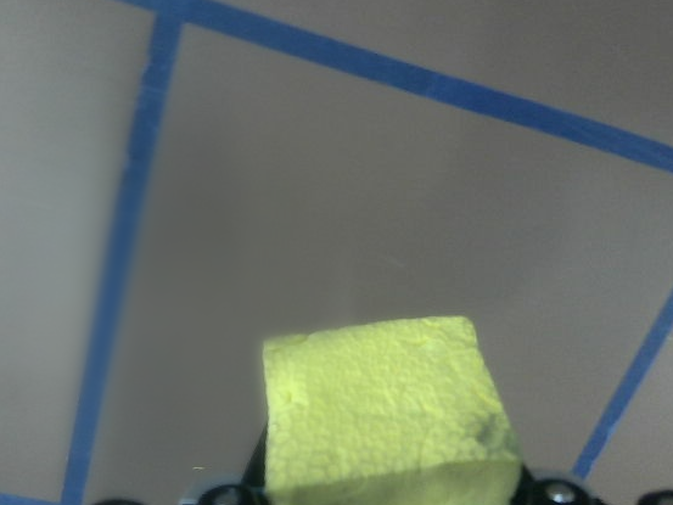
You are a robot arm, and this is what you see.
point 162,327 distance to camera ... 24.1 centimetres
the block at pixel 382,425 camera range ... 13.1 centimetres
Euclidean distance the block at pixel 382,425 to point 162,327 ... 13.9 centimetres
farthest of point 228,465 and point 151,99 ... point 228,465
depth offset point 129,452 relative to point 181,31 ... 6.8 centimetres
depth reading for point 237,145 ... 21.3 centimetres
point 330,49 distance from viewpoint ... 20.2 centimetres
